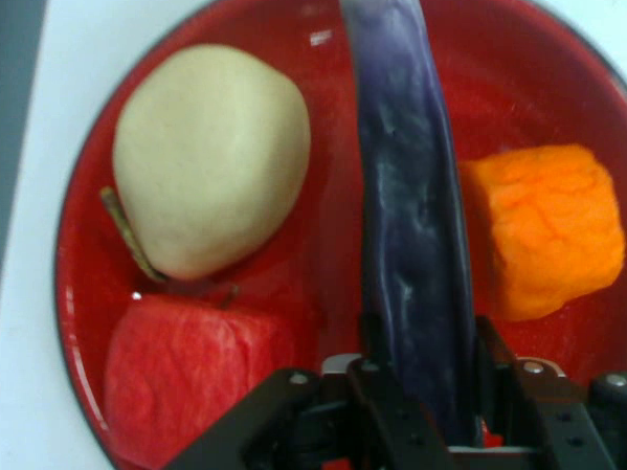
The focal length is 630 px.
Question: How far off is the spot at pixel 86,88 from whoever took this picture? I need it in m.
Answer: Around 0.31 m.

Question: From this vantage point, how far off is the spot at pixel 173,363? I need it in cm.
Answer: Around 22 cm.

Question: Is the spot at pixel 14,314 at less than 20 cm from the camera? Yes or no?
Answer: No.

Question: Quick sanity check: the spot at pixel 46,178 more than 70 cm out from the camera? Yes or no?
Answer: No.

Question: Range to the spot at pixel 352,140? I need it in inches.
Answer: Around 11 in.

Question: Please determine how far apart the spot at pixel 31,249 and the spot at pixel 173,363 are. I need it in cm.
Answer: Around 13 cm.

